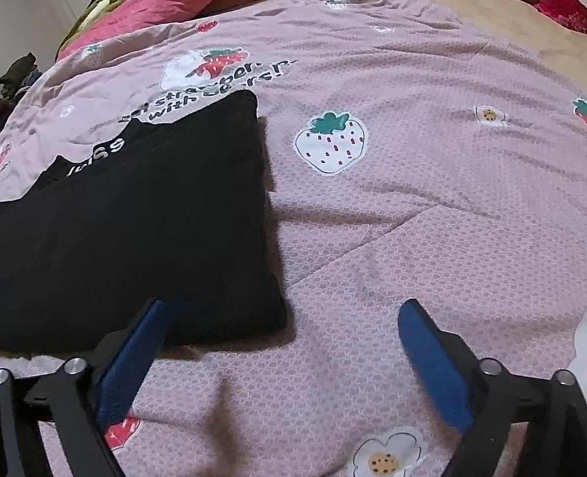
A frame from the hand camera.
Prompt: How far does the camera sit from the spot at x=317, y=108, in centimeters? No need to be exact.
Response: 26 cm

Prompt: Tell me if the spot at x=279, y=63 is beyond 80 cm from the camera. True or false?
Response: false

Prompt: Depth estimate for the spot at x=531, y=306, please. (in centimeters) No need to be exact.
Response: 12 cm

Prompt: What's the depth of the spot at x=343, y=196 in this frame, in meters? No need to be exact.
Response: 0.20 m

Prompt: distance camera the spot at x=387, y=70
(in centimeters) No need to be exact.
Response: 27 cm

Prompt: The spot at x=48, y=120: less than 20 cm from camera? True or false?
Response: false

